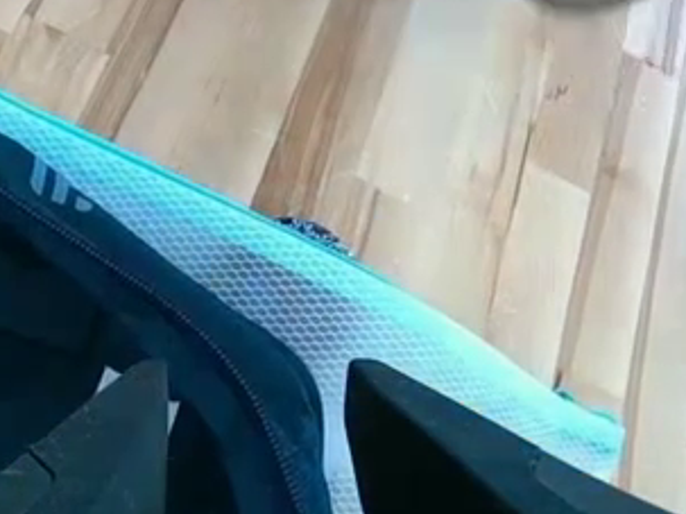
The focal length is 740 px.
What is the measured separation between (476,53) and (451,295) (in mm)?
142

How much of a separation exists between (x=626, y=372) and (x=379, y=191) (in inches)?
6.55

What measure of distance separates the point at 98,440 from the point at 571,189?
0.398 m

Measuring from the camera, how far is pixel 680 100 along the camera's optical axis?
19.47 inches

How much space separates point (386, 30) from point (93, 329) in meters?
0.242

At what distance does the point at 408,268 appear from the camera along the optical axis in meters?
0.377

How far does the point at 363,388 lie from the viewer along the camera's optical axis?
0.329ft

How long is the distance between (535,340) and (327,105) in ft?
0.529

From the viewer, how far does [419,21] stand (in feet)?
1.375

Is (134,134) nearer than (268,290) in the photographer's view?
No

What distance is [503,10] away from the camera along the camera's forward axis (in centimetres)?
44.8

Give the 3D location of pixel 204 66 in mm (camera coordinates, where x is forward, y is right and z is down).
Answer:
(353, -68, -93)

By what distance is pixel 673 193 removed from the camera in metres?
0.472

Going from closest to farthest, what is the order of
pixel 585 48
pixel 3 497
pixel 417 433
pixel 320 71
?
pixel 3 497 < pixel 417 433 < pixel 320 71 < pixel 585 48

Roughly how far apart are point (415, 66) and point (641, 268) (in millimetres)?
170

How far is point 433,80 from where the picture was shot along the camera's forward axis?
0.413 m

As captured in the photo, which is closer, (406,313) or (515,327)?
(406,313)

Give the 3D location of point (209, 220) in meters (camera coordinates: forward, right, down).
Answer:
(0.232, -0.043, -0.012)

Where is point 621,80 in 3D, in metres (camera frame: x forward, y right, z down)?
(0.477, 0.161, -0.105)

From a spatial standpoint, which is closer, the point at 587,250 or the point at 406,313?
the point at 406,313

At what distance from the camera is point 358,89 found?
1.281ft

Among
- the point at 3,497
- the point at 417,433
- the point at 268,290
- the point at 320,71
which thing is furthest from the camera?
the point at 320,71

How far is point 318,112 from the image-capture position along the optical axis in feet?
1.233
